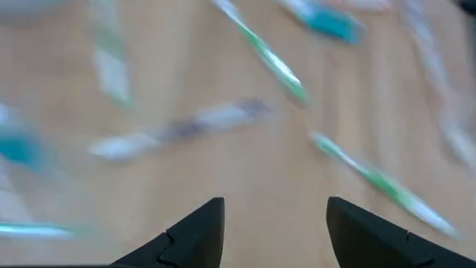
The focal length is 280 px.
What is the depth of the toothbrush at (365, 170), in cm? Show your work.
True span: about 19.4 cm
Edges: (313, 133), (458, 236)
Apparent span = sqrt((458 - 313)^2 + (236 - 133)^2) = 178 px
Depth = focal length * true span / apparent span = 280 * 19.4 / 178 = 30.5 cm
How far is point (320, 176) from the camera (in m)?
0.306
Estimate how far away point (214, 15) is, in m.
0.363
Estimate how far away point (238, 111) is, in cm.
31.7
